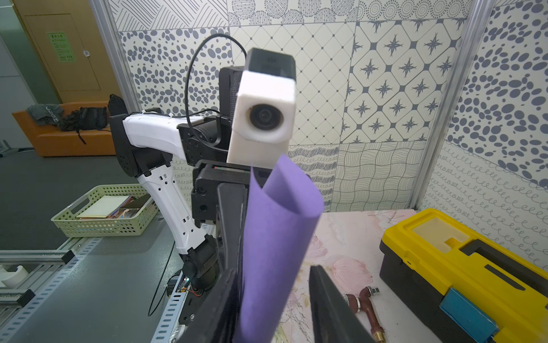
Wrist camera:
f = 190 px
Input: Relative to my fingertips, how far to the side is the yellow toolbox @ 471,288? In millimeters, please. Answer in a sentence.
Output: The left/right displacement of the yellow toolbox @ 471,288 relative to the tool tip is 348mm to the right.
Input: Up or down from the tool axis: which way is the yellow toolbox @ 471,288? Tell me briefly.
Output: Shift down.
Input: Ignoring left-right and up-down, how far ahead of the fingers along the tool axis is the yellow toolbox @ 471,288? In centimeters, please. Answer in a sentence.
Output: The along-axis distance from the fingertips to the yellow toolbox @ 471,288 works out to 15cm.
